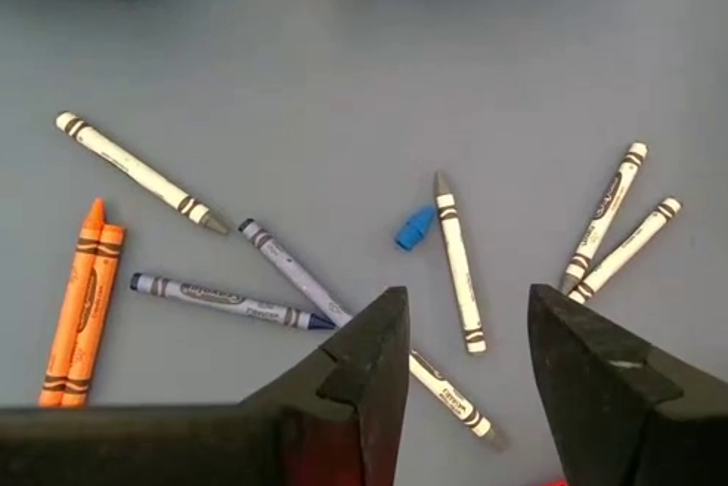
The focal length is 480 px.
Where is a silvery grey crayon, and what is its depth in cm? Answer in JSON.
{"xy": [257, 235], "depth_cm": 22.2}
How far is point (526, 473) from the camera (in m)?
0.235
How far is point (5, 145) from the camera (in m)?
0.217
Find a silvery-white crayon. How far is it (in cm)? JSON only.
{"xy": [71, 124], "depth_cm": 21.5}
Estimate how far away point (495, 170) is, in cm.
24.4
